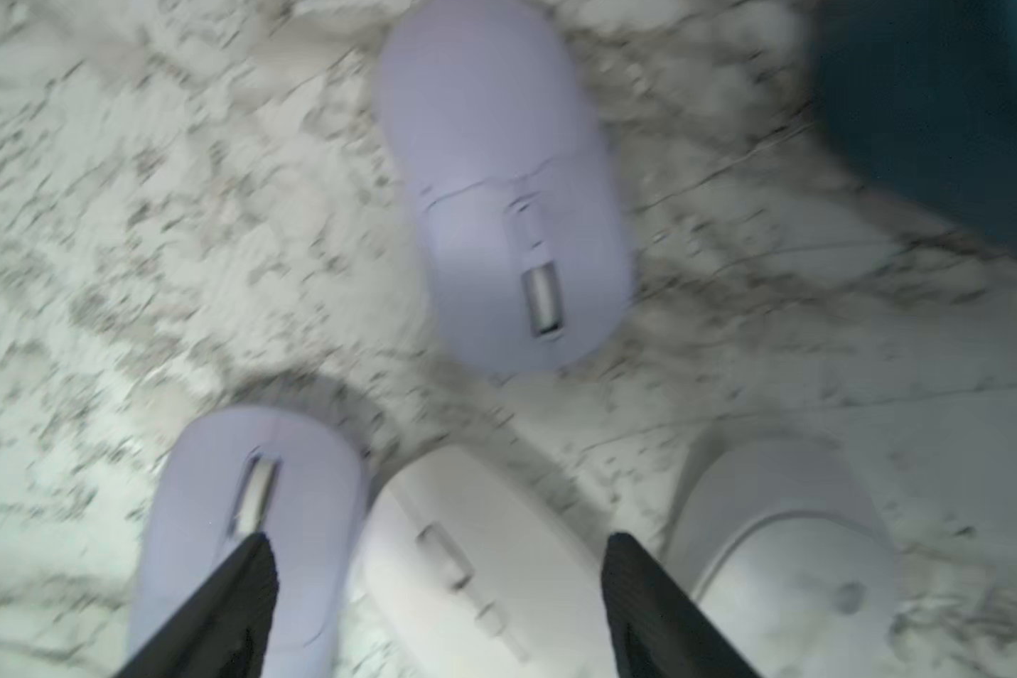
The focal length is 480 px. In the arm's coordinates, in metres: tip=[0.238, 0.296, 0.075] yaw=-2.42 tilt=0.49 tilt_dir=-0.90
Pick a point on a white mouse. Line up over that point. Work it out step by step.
White mouse: at (473, 592)
Going straight down, the gripper lands at: (445, 488)
Offset right in the image ≈ 0.008 m
Offset up in the image ≈ -0.026 m
Image right, in the arm's axes = (cos(yaw), sin(yaw)) = (cos(-2.42), sin(-2.42)) = (-0.751, -0.661)
Image up, in the arm's axes = (-sin(yaw), cos(yaw)) = (0.661, -0.751)
Move = offset right · image right + offset up · image up = 0.008 · (-0.751, -0.661) + (-0.026) · (0.661, -0.751) = (-0.023, 0.014) m
Goal = tip + move = (0.238, 0.296) + (-0.023, 0.014) = (0.215, 0.310) m
Length of the move = √((-0.023)² + 0.014²) = 0.027 m
Lined up to begin with (within 0.02 m)? 0.027 ≥ 0.02, so no
